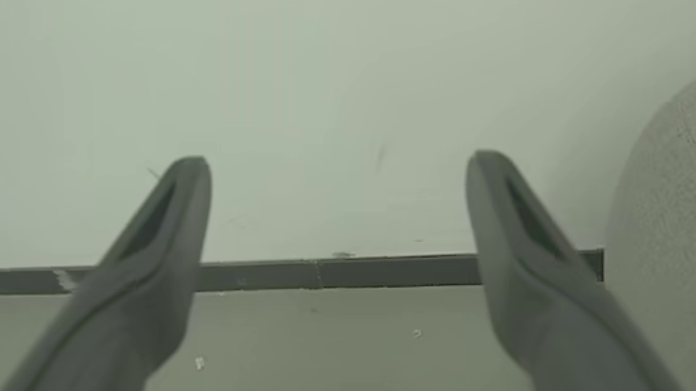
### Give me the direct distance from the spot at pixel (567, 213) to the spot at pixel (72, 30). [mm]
508 millimetres

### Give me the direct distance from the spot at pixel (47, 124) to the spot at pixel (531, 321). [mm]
694 millimetres

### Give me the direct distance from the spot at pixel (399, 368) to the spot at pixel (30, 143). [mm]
463 millimetres

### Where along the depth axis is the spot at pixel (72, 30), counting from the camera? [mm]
599 millimetres

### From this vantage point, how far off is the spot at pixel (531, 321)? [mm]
83 millimetres

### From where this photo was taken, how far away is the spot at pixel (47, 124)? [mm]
678 millimetres

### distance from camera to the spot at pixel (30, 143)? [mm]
699 millimetres

